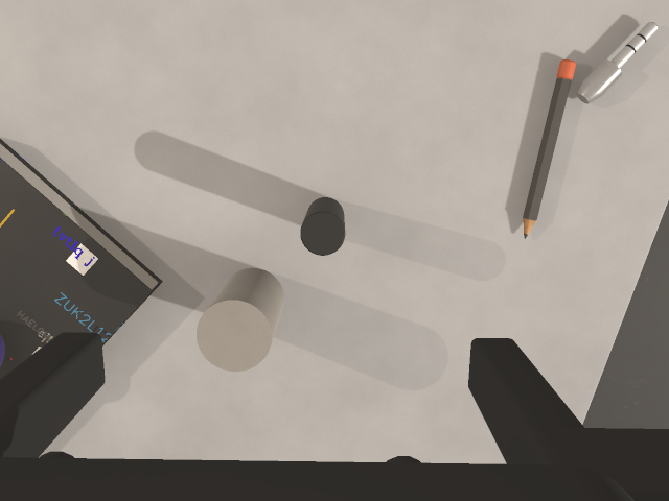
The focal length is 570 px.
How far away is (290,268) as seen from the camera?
0.341m

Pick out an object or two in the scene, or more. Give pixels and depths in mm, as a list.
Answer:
- cylinder (323, 227): 274 mm
- plug (613, 68): 304 mm
- pencil (548, 143): 317 mm

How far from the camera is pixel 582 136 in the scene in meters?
0.324

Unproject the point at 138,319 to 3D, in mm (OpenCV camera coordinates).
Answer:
(-120, 43, 348)

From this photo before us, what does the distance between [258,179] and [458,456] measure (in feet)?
0.710

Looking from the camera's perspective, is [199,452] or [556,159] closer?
[556,159]

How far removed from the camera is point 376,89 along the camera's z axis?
0.319 m

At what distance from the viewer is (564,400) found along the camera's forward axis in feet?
1.172

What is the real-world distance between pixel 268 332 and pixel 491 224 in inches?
5.81

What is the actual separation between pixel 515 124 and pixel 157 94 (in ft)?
0.667

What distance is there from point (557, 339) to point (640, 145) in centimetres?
12.3

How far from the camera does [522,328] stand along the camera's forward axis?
348mm

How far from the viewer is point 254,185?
331mm

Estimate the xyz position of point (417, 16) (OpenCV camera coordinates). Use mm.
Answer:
(45, -128, 311)

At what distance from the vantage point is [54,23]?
0.313m

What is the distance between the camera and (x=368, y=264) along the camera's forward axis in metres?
0.340
